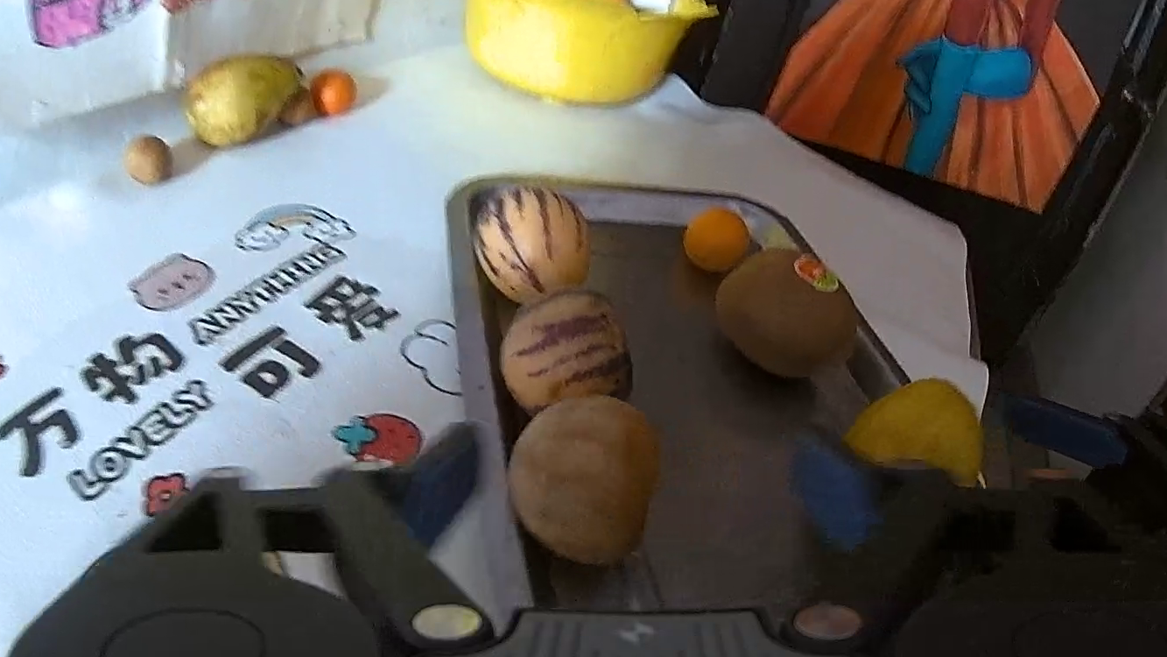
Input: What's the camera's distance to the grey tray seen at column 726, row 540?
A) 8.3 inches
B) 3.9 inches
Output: A) 8.3 inches
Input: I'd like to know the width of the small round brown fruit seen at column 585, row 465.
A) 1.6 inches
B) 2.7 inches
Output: A) 1.6 inches
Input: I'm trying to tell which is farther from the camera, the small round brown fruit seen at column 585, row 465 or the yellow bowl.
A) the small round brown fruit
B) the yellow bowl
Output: B) the yellow bowl
